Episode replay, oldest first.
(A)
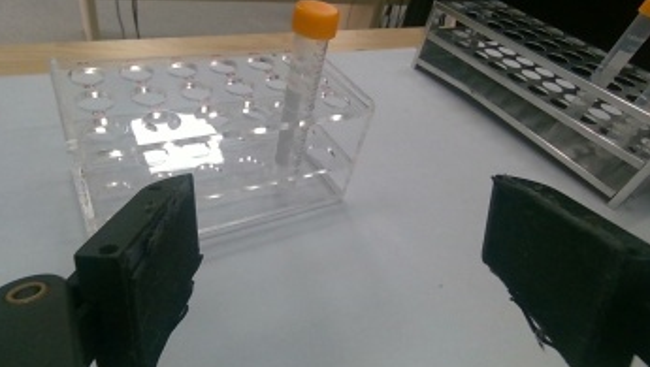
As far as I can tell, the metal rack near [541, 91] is 38.2 centimetres from the camera.
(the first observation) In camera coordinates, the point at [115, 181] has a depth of 17.6 centimetres.
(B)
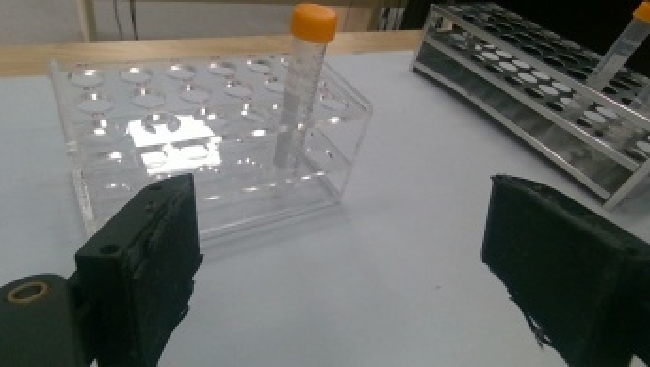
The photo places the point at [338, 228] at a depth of 25.8 centimetres.
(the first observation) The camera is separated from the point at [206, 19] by 218.8 centimetres.
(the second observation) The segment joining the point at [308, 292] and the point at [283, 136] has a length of 8.4 centimetres.
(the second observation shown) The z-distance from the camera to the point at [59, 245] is 20.3 centimetres.
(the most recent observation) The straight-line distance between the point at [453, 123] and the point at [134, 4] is 131.2 centimetres.
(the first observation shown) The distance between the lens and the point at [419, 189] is 30.5 centimetres.
